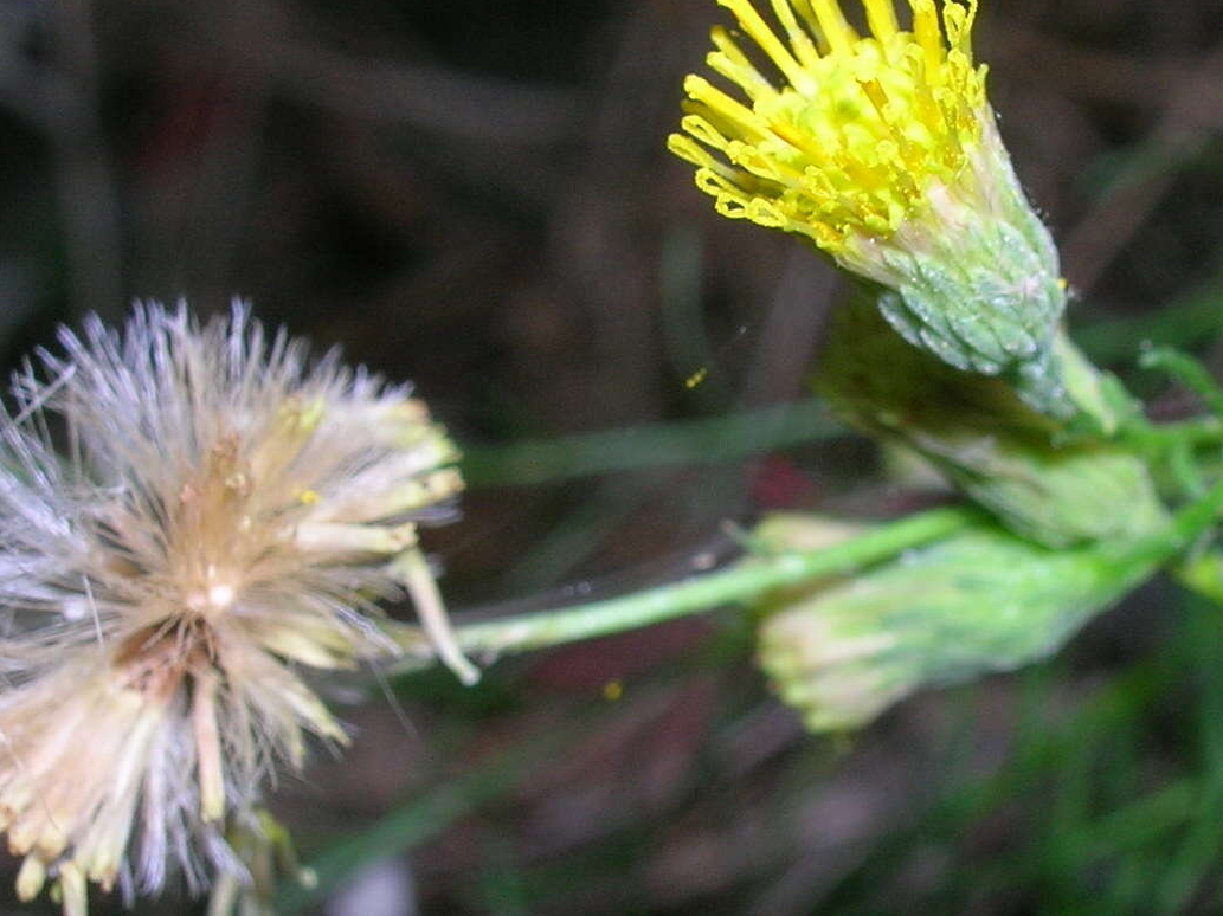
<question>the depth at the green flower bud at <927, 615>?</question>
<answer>74 millimeters</answer>
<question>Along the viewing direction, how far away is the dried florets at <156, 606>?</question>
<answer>71 millimeters</answer>
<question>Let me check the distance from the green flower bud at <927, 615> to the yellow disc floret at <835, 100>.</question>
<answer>17 millimeters</answer>
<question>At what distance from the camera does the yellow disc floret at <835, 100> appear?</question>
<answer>64 millimeters</answer>
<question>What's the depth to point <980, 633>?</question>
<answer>74 millimeters</answer>
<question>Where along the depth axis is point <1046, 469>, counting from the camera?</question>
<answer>71 millimeters</answer>
